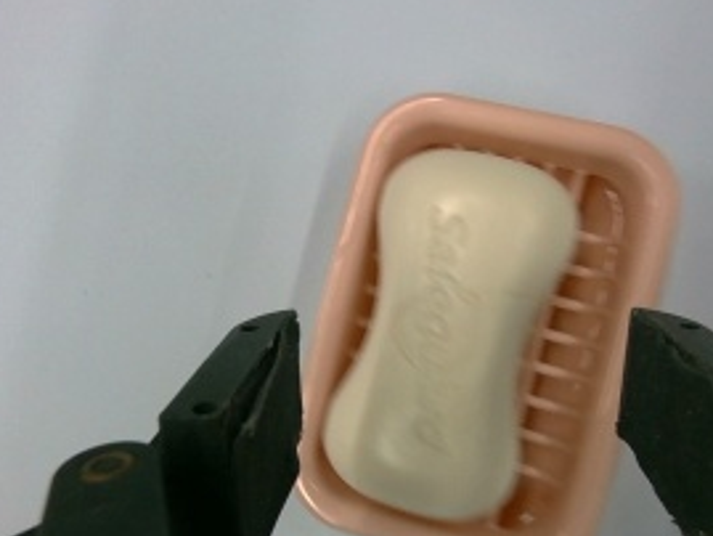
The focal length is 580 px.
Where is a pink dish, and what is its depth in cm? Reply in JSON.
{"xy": [634, 213], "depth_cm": 16.1}
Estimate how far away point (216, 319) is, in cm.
19.8
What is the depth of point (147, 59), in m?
0.205
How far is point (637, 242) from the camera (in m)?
0.158
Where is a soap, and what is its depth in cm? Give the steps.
Location: (446, 338)
Edge pixels: (407, 510), (494, 155)
Apparent size = sqrt((494 - 407)^2 + (510 - 155)^2) = 366 px
True size: about 9.5 cm
Distance from the camera = focal length * true size / apparent size = 580 * 9.5 / 366 = 15.1 cm
